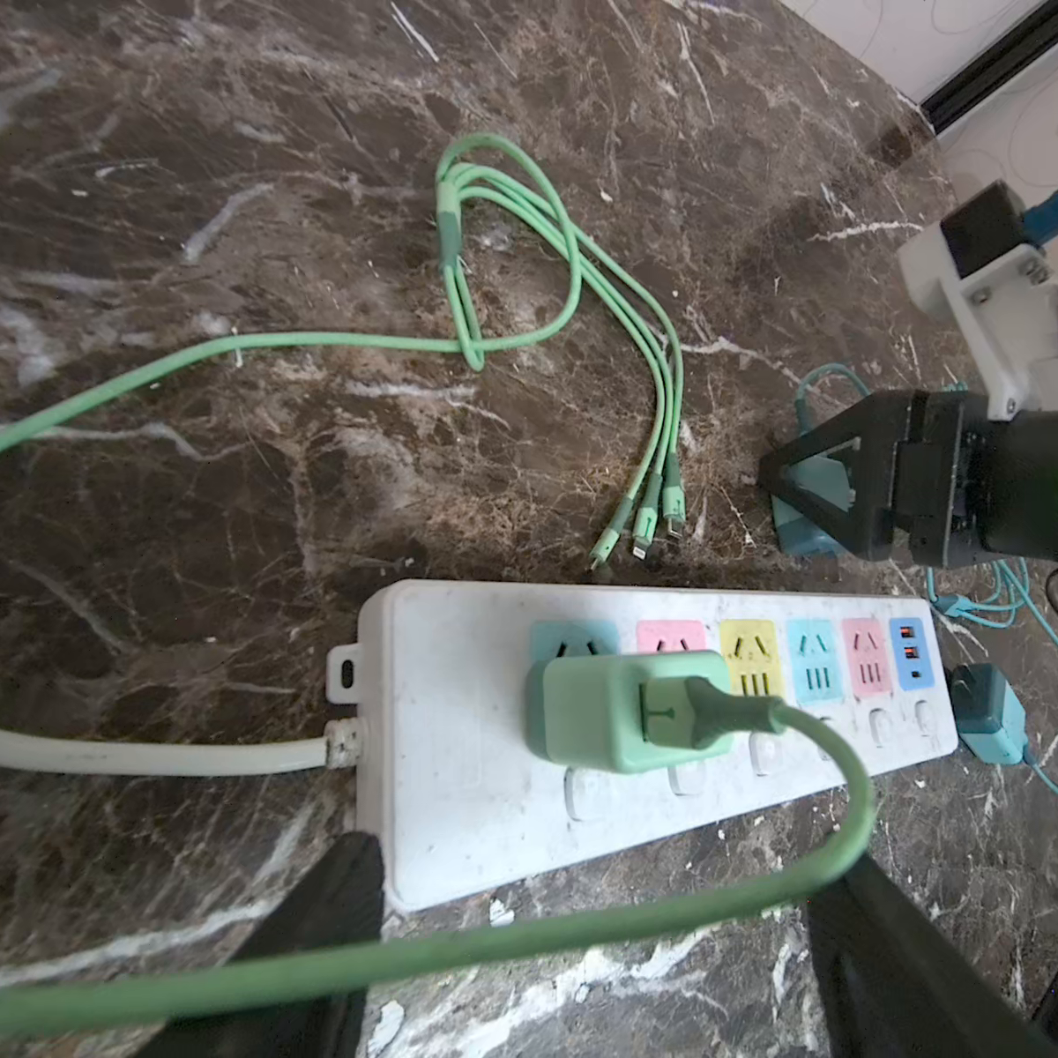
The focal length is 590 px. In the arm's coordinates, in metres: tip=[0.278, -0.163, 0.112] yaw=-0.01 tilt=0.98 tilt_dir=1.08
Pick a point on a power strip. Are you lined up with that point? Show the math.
Power strip: pixel (461, 733)
Spot straight below the gripper: (432, 825)
Offset right in the picture ~ 0.007 m
Offset up in the picture ~ 0.021 m
Picture right, in the arm's axes = (cos(yaw), sin(yaw)) = (cos(-0.01), sin(-0.01)) = (1.000, -0.010)
Picture up, in the arm's axes = (-sin(yaw), cos(yaw)) = (0.010, 1.000)
Move = offset right * picture right + offset up * picture up = 0.007 * (1.000, -0.010) + 0.021 * (0.010, 1.000) = (0.007, 0.021) m
New position = tip + move = (0.278, -0.163) + (0.007, 0.021) = (0.285, -0.142) m
Length of the move = sqrt(0.007**2 + 0.021**2) = 0.022 m
Lined up (within 0.02 m)? 0.022 >= 0.02, so no
